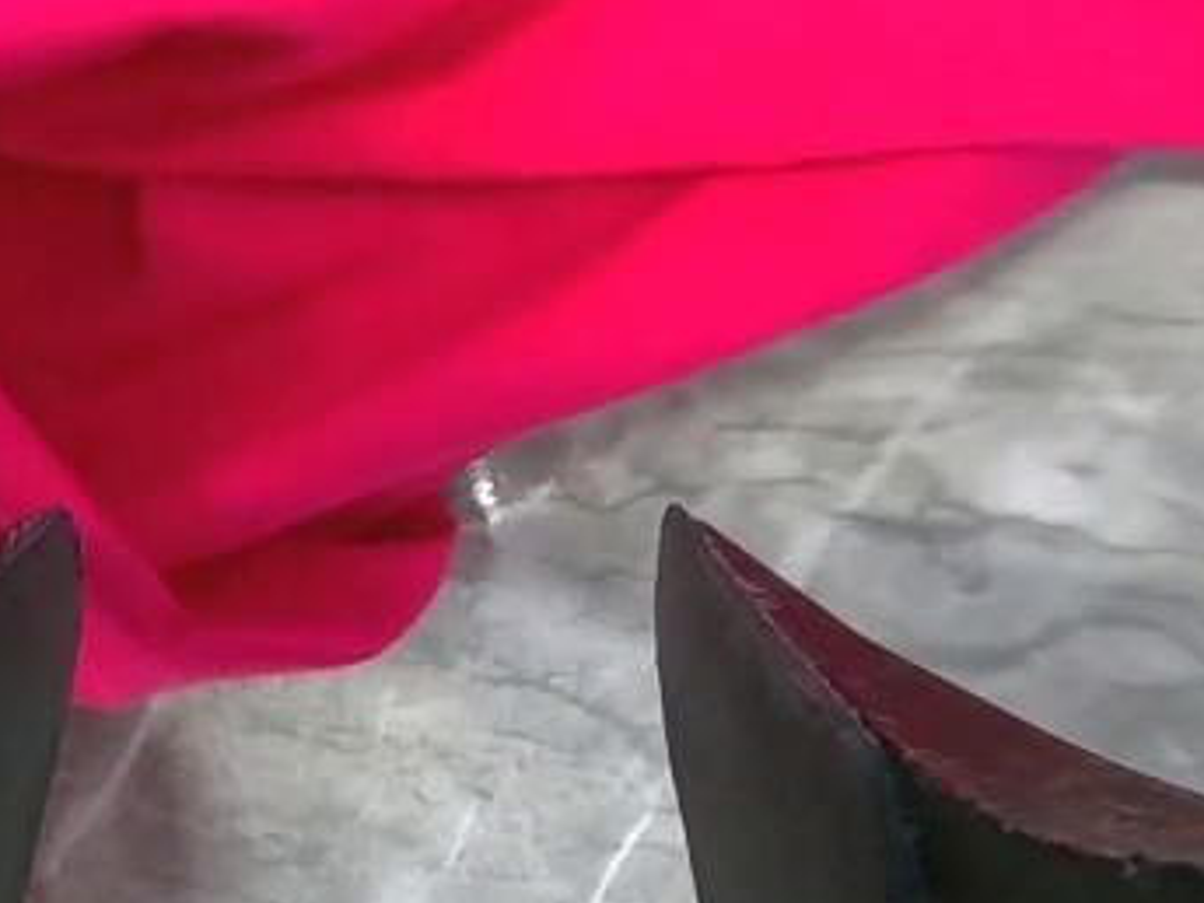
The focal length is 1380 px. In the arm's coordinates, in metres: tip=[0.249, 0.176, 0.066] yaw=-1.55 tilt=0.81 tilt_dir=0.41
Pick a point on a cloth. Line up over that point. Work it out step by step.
Cloth: pixel (176, 43)
Where the gripper would land: (517, 456)
Offset right in the picture: about -0.032 m
Offset up in the picture: about 0.056 m
Picture right, in the arm's axes = (cos(yaw), sin(yaw)) = (cos(-1.55), sin(-1.55)) = (0.021, -1.000)
Picture up, in the arm's axes = (-sin(yaw), cos(yaw)) = (1.000, 0.021)
Move = offset right * picture right + offset up * picture up = -0.032 * (0.021, -1.000) + 0.056 * (1.000, 0.021) = (0.055, 0.033) m
Goal = tip + move = (0.249, 0.176) + (0.055, 0.033) = (0.304, 0.209) m
Distance to move = sqrt(0.055^2 + 0.033^2) = 0.064 m
Lined up before the move (within 0.02 m)? 0.064 >= 0.02, so no
